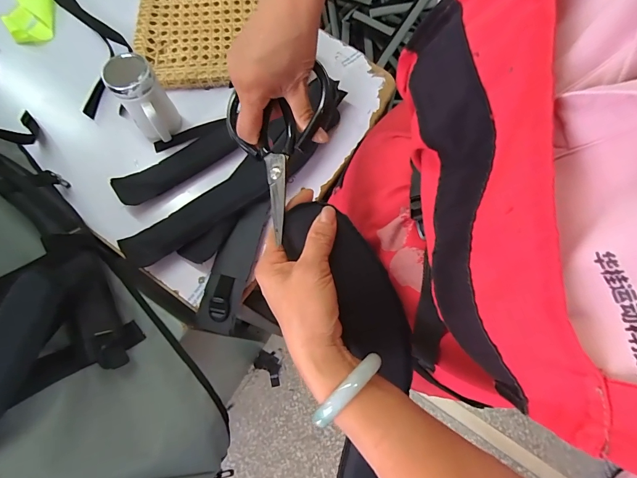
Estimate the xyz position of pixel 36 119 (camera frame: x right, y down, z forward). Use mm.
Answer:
(-545, -230, 664)

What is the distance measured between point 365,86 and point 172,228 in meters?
0.46

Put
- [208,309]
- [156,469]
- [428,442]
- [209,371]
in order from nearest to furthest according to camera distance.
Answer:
[428,442]
[156,469]
[208,309]
[209,371]

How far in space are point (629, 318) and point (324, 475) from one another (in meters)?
1.22

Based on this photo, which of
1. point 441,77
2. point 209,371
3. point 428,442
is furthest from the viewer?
point 209,371

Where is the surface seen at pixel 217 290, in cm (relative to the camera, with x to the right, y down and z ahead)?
(-16.0, 8.1, 54.4)

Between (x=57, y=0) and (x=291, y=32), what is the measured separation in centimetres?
80.5

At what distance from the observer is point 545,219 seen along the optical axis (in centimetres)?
15.1

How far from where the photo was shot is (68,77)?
0.71m

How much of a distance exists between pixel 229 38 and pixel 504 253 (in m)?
0.73

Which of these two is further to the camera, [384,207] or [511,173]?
[384,207]

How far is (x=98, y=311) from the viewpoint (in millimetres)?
494

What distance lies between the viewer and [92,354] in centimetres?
47.2

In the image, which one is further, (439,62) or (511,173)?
(439,62)

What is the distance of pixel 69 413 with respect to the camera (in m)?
0.42

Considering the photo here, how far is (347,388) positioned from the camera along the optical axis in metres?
0.25

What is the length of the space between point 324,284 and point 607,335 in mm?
167

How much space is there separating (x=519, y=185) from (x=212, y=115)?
2.071 ft

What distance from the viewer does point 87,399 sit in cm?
44.0

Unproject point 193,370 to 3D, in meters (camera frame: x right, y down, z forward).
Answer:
(-0.191, 0.201, 0.525)

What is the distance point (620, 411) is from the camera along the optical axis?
14.1 centimetres

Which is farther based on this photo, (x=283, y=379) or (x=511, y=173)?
(x=283, y=379)

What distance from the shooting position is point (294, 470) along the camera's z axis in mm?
1119
